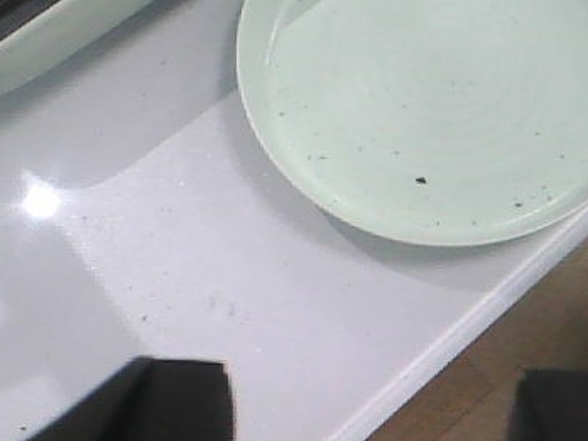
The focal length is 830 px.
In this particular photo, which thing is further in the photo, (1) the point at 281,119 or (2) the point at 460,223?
(1) the point at 281,119

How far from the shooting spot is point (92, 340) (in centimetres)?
35.5

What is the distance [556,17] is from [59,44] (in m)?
0.213

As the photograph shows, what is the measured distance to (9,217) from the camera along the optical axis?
14.91 inches

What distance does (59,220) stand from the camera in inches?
14.75

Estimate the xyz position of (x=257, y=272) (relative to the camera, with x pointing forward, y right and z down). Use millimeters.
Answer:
(353, -15, 22)

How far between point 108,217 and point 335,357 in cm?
11.8

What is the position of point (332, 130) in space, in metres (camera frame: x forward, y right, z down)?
(0.360, 0.017, -0.039)

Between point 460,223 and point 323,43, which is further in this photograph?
point 323,43

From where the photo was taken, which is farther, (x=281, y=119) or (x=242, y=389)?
(x=281, y=119)

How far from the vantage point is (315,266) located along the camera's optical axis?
350mm

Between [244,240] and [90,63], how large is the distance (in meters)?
0.115

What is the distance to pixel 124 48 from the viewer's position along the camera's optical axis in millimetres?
397

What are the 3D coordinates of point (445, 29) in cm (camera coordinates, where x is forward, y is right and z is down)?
(36.9, 6.8, -8.6)

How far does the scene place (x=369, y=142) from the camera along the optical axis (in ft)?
1.169

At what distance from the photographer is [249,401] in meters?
0.336

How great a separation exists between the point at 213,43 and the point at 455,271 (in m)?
0.156

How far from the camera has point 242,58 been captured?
36.5cm

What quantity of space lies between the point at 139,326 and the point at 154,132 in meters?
0.089

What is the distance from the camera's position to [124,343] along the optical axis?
35.2 centimetres

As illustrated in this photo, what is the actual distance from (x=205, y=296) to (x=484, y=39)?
0.166 metres
